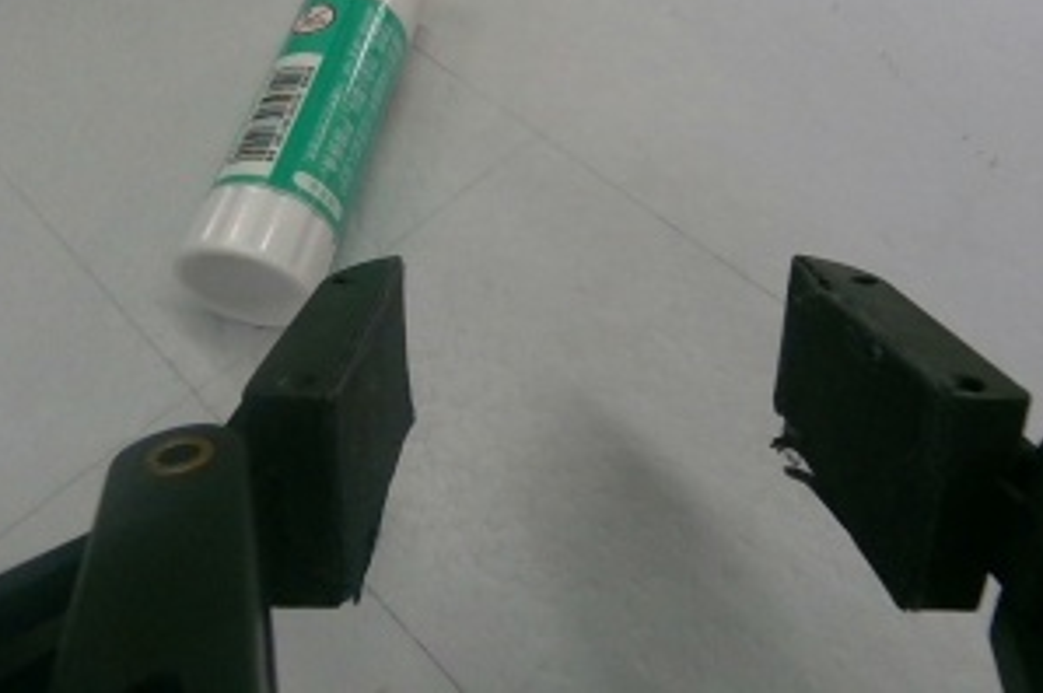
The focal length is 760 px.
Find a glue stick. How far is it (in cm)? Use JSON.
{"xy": [257, 250], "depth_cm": 12.6}
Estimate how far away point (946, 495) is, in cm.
7.0
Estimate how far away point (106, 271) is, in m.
0.150
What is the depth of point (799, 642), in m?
0.119
